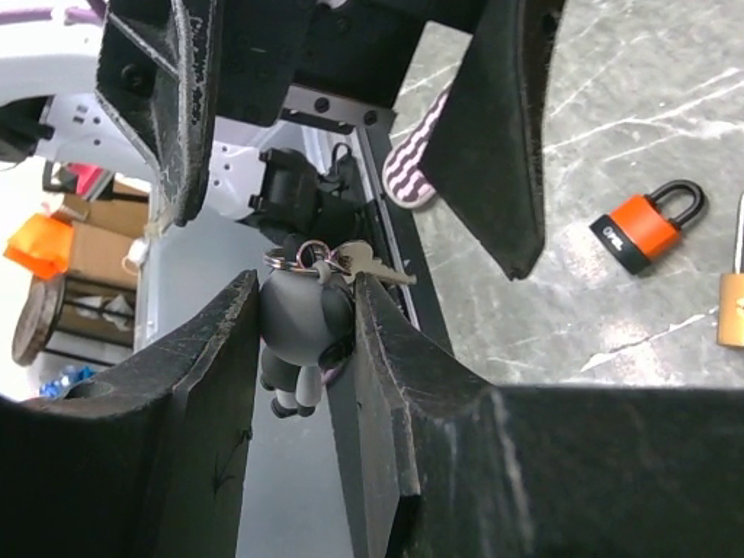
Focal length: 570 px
Does the grey fob appear to the left or to the right of the orange padlock in the frame?
Options: left | right
left
Okay, so there's the orange padlock. Is the grey fob farther from the camera than that, or closer?
Options: farther | closer
closer
Is the orange padlock too wide for gripper fingers that max out at 0.03m?
Options: No | Yes
Yes
To get the grey fob onto the orange padlock, is the required image direction down or up?
Options: up | down
up
